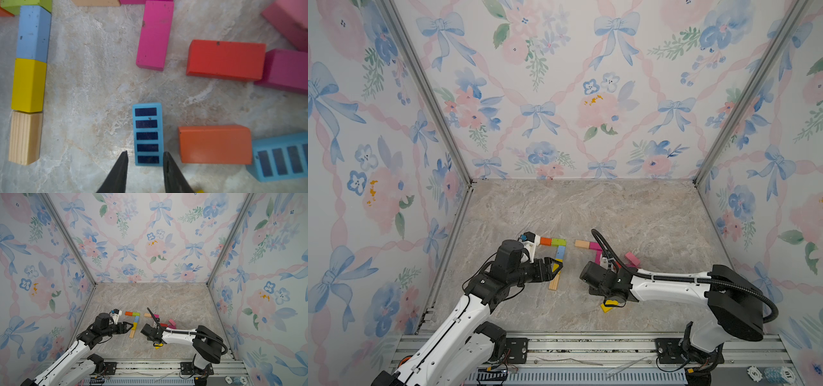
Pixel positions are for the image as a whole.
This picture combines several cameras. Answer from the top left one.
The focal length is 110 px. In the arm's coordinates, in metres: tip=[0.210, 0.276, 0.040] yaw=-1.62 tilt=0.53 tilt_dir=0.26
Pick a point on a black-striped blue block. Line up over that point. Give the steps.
Black-striped blue block: pixel (147, 133)
Going straight down, the gripper lands at: (149, 153)
Gap right in the picture ≈ -0.003 m
Gap up in the picture ≈ 0.017 m
Picture right, in the arm's axes = (cos(yaw), sin(yaw)) = (cos(-1.62), sin(-1.62)) = (-0.049, -0.999)
Picture up, in the arm's axes = (-sin(yaw), cos(yaw)) = (0.999, -0.049)
Move = gap right · picture right + gap up · picture up = -0.003 · (-0.049, -0.999) + 0.017 · (0.999, -0.049) = (0.017, 0.002) m
New position = tip + move = (0.210, 0.276) + (0.017, 0.002) = (0.227, 0.278) m
Length of the move = √(0.017² + 0.002²) = 0.017 m
Lined up to begin with (within 0.02 m)? 0.017 < 0.02, so yes
